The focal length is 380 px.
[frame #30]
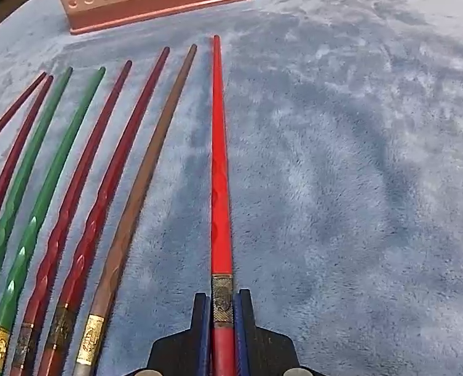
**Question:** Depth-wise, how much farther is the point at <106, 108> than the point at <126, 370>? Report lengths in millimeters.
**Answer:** 102

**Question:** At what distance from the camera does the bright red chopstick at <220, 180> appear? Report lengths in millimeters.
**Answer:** 167

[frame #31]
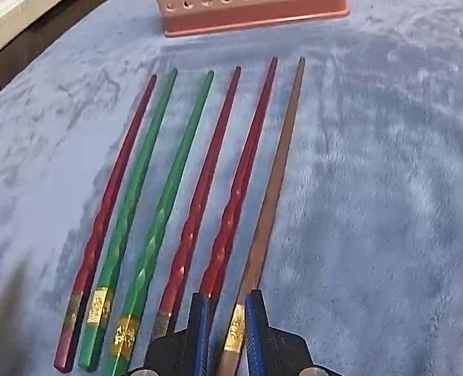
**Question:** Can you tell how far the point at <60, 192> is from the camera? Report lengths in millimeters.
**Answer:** 228

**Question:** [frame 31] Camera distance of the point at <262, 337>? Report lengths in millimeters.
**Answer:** 93

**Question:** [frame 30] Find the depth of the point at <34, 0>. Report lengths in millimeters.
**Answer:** 489

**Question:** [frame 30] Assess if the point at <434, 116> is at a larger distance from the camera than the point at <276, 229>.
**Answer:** Yes

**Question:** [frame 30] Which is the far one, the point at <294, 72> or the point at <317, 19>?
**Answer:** point at <317, 19>

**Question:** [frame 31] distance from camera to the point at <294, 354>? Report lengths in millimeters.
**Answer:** 87

